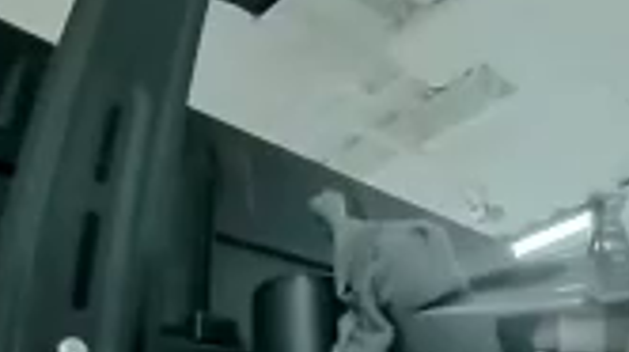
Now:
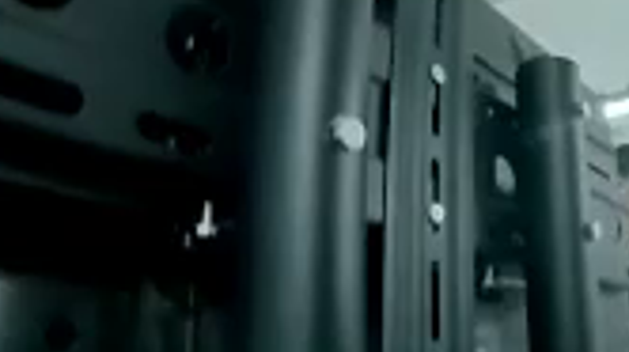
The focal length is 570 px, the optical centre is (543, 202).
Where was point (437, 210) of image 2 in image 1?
out of view
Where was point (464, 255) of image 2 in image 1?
out of view
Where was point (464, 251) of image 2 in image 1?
out of view
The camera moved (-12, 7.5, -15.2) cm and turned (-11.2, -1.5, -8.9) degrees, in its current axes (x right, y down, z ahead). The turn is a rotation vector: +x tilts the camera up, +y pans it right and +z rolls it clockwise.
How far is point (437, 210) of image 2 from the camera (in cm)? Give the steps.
Match in image 1: out of view, so can't triangulate
Depth by eye ≈ 32.8 cm
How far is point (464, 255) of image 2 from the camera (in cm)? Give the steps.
Match in image 1: out of view, so can't triangulate
Depth by eye ≈ 34.1 cm
